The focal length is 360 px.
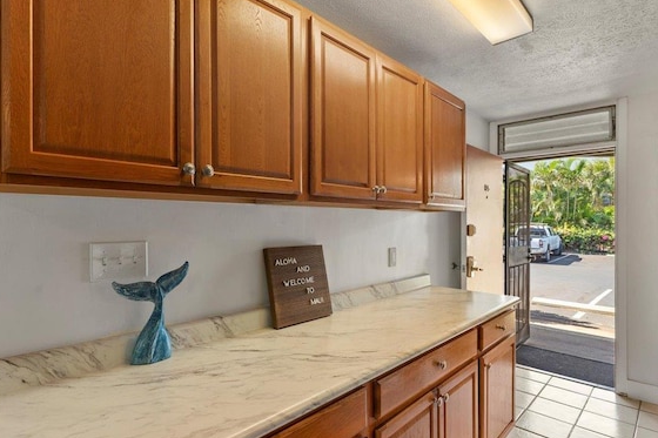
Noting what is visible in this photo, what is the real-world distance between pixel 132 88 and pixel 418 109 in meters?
1.45

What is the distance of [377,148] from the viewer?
5.57 ft

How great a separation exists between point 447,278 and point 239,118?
234 cm

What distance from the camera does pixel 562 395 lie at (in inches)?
114

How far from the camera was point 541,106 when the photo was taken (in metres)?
3.10

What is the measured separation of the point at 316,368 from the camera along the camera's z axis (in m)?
1.15

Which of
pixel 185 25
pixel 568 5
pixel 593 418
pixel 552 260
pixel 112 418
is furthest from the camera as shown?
pixel 552 260

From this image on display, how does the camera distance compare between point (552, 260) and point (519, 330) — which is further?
point (552, 260)

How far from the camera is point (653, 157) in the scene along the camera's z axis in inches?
109

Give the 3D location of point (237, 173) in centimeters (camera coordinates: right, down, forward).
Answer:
(-29, -15, 114)

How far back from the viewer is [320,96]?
56.0 inches

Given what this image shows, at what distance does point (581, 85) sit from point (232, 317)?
282cm

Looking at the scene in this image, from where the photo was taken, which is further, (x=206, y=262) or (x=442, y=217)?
(x=442, y=217)

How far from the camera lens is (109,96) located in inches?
35.1

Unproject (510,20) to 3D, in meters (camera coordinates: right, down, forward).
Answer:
(0.83, -0.91, 1.69)

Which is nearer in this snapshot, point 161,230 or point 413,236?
point 161,230

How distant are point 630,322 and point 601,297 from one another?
4.27 metres

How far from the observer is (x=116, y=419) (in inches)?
32.6

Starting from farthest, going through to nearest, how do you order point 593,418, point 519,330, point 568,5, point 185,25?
point 519,330 → point 593,418 → point 568,5 → point 185,25

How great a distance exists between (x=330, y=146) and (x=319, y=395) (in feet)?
3.02

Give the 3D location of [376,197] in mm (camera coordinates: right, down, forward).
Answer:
(221, -98, 1694)

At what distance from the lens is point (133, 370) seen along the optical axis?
3.67 ft

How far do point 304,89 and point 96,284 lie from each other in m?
0.99
